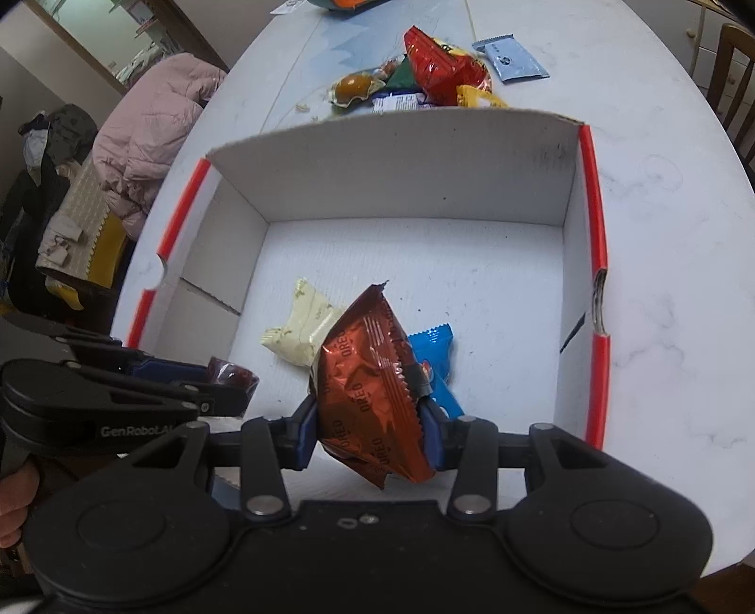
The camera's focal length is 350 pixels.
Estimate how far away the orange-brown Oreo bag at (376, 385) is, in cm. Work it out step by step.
Actual span ≈ 4.2 cm
Edge pixels: (316, 392), (427, 380)
Span in the image = √((427 − 316)² + (392 − 380)²) = 112 px
Depth = focal length × actual span ÷ span in the image = 350 × 4.2 ÷ 112 = 13.1 cm
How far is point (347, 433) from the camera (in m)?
0.128
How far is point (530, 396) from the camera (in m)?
0.213
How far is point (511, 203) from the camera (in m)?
0.233
